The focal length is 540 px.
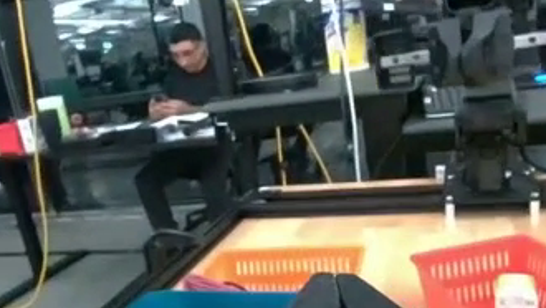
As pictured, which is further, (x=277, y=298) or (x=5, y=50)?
(x=5, y=50)

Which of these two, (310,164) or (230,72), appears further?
(310,164)

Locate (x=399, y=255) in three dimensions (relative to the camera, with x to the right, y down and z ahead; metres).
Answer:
(0.149, 0.120, 0.616)

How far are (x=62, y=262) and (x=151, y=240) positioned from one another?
2.789 metres

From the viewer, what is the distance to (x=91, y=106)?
3872 mm

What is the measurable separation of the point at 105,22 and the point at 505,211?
3495 millimetres

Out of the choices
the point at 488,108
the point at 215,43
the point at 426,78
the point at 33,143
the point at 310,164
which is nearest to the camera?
the point at 426,78

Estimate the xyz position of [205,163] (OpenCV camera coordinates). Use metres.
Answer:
(-0.359, 0.055, 2.911)

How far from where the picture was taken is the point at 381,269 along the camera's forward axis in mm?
588

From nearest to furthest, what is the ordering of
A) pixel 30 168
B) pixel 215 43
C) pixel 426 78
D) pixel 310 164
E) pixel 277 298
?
pixel 277 298 → pixel 426 78 → pixel 215 43 → pixel 30 168 → pixel 310 164

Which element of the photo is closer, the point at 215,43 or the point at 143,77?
the point at 215,43

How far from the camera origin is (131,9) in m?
3.682

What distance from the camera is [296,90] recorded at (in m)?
1.239

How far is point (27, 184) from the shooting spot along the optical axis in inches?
111.91

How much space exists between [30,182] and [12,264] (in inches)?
28.85

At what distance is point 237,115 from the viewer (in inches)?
47.91

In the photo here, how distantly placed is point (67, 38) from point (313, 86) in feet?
10.037

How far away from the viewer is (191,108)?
8.762 ft

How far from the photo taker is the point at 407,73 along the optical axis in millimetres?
531

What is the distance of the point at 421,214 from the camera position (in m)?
0.744

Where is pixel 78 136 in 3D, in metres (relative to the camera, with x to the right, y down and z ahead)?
(-0.850, -0.071, 2.385)

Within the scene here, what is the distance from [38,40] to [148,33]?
0.830 metres

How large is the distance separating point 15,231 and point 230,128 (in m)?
3.353
